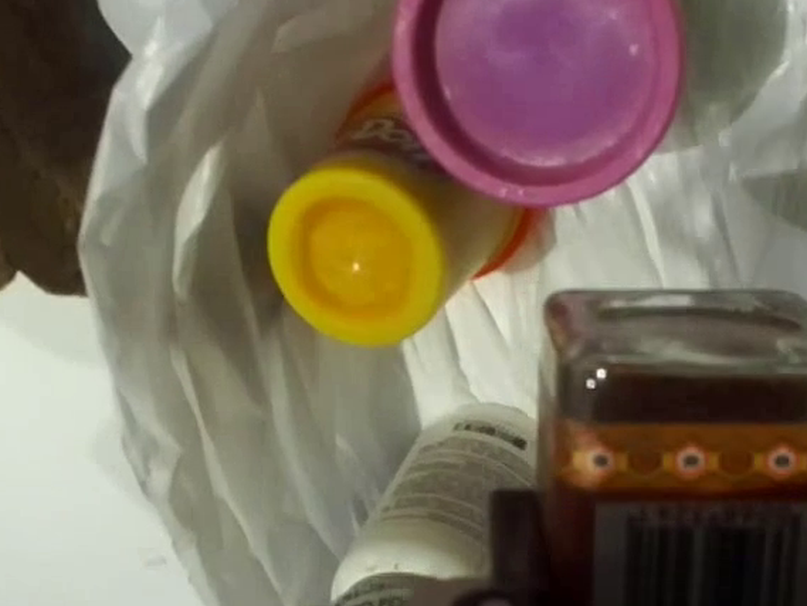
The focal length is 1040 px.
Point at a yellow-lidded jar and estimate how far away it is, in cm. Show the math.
Pixel: (385, 234)
Edge pixels: (311, 169), (450, 295)
Apparent size = √((450 - 311)² + (295 - 169)²) = 188 px
True size ≈ 3.6 cm
Depth = focal length · true size / apparent size = 1040 · 3.6 / 188 = 19.9 cm
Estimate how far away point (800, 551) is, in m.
0.138
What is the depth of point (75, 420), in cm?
33.8
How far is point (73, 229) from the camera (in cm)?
23.2
